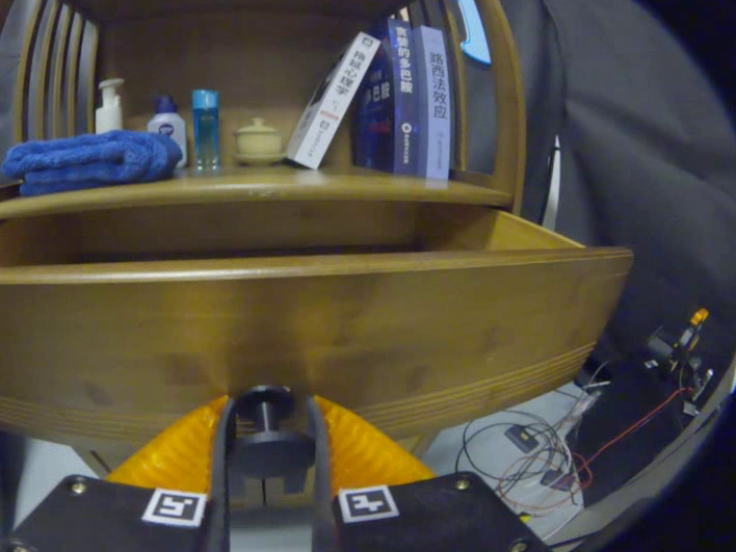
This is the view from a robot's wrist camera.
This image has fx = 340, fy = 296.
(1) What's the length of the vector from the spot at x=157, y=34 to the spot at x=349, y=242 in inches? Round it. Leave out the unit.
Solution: 22
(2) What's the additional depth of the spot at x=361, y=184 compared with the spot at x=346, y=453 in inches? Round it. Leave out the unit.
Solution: 7
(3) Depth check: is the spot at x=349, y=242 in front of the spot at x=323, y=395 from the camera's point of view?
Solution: no
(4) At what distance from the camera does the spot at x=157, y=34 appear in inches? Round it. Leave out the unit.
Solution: 14
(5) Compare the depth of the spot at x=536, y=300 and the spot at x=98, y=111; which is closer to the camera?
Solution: spot at x=536, y=300
